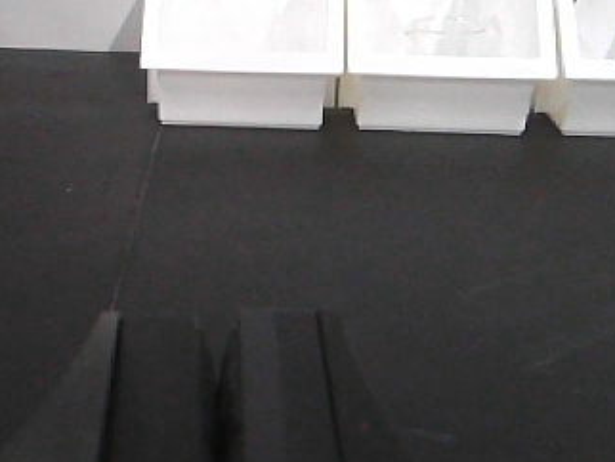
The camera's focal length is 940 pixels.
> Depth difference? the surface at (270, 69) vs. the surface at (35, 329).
22.7 centimeters
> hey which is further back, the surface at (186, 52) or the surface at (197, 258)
the surface at (186, 52)
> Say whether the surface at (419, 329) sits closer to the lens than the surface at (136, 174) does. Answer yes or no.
yes
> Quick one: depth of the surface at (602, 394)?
45.5 centimeters
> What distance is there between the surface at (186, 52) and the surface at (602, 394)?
38.2 centimeters
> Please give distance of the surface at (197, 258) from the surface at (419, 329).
13.2 centimeters
